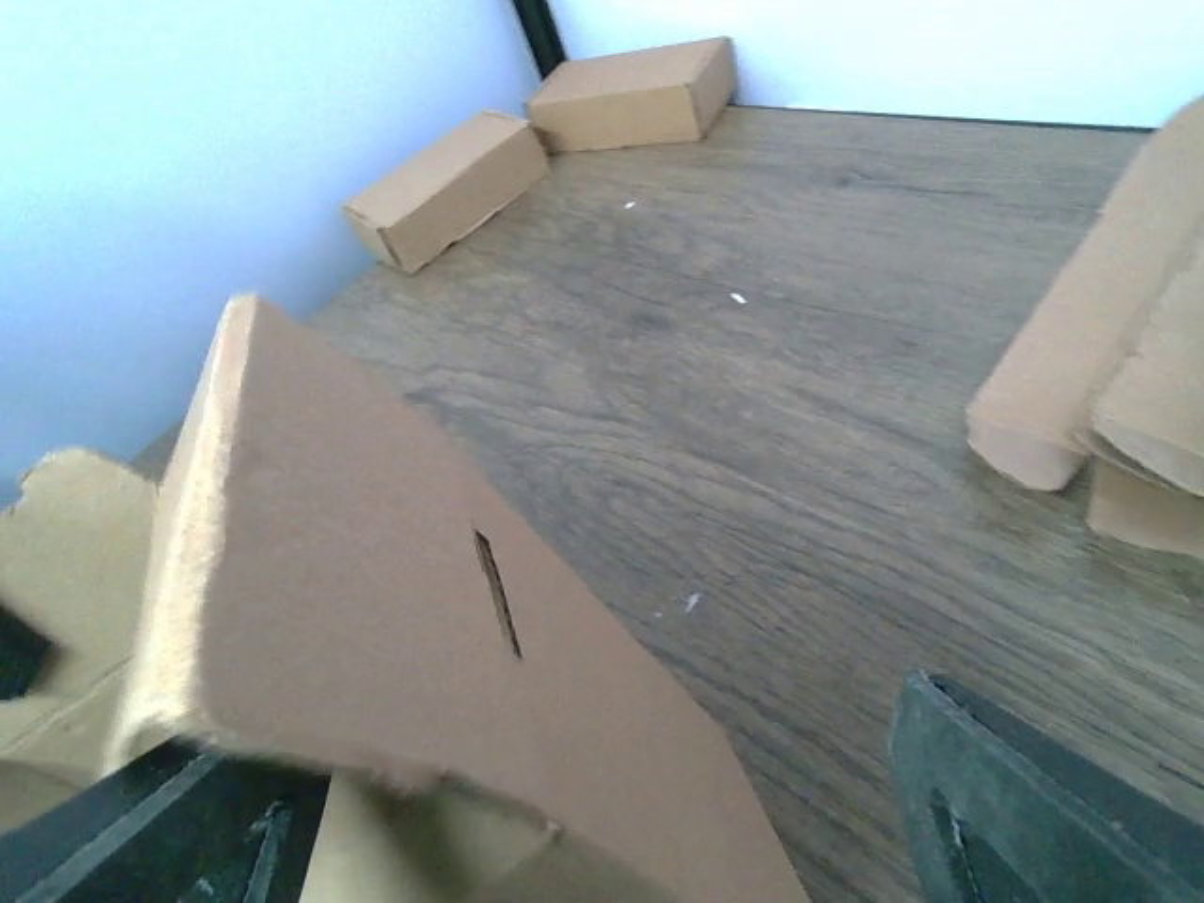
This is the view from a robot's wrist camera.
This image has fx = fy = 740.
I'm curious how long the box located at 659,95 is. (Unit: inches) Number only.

7.9

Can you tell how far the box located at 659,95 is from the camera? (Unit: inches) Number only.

25.8

